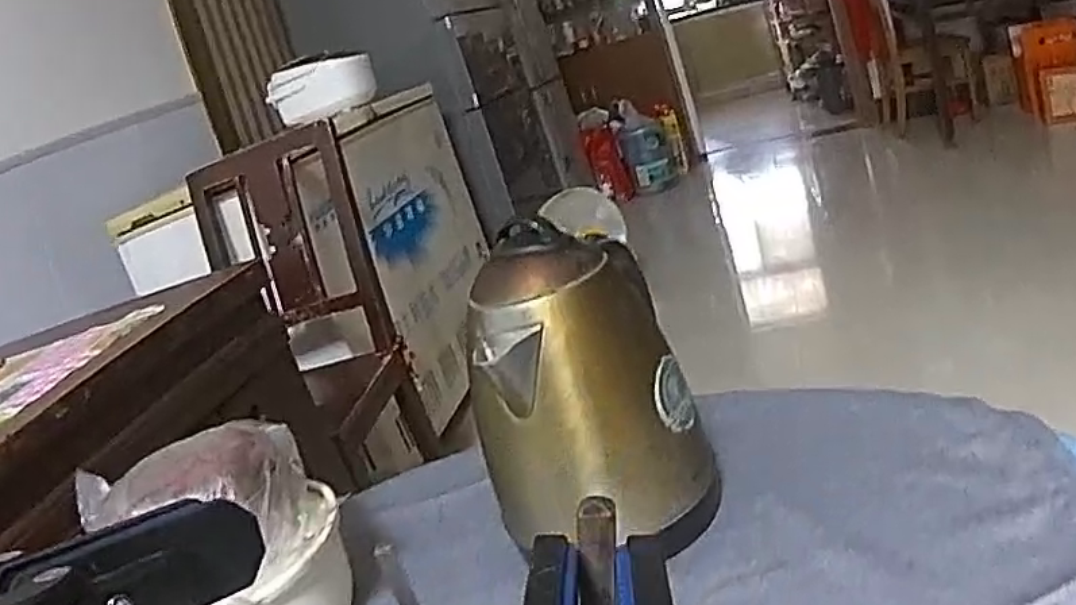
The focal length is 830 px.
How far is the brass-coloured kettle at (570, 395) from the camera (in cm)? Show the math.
Real size ≈ 13.5 cm
Opposite edges: (477, 427), (677, 360)
Apparent size = √((677 - 477)² + (427 - 360)²) = 211 px
Distance = focal length · real size / apparent size = 830 · 13.5 / 211 = 53.1 cm
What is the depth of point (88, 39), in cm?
189.7
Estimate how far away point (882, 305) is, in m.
2.200
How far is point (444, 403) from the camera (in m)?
2.225
